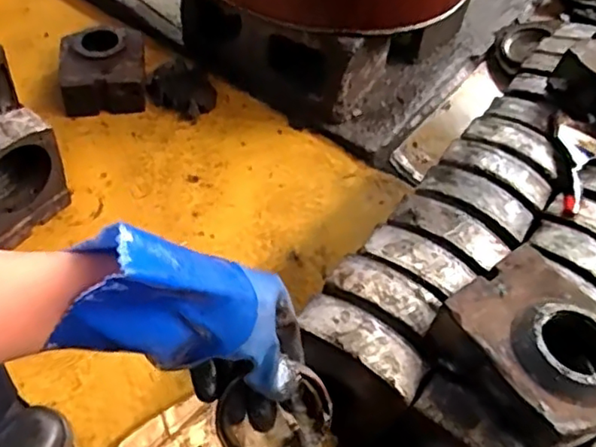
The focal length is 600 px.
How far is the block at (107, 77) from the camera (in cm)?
119.5
